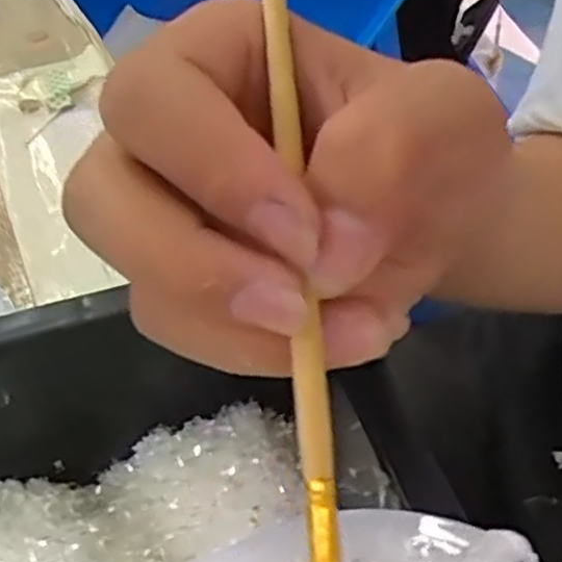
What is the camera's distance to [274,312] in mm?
144

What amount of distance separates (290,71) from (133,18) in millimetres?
870

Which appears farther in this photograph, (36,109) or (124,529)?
(36,109)

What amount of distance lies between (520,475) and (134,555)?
0.743 feet

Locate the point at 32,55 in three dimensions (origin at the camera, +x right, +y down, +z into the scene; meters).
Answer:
(-0.174, -0.158, 0.523)

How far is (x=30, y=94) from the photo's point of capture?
47.1 centimetres

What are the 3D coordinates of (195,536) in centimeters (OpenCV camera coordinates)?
(-2.8, 8.4, 24.7)

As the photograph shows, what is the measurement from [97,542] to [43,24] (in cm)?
41.0

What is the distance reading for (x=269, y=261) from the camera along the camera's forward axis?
142 mm

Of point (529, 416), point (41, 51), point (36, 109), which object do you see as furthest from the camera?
point (41, 51)

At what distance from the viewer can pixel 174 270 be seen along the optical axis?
0.144m

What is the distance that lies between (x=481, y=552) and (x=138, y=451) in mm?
134

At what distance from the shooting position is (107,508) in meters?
0.259

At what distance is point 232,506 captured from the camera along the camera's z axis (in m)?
0.247

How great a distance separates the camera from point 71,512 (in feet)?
0.817

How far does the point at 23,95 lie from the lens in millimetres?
472

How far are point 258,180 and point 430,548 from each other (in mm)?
93

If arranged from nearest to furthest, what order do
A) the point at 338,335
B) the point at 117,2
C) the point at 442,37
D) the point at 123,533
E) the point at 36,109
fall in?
the point at 338,335 < the point at 123,533 < the point at 36,109 < the point at 442,37 < the point at 117,2

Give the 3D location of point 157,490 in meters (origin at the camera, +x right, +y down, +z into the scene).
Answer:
(-0.042, 0.072, 0.258)

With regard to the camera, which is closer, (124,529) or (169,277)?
(169,277)

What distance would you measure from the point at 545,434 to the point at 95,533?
0.250 meters

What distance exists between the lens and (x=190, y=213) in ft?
0.476
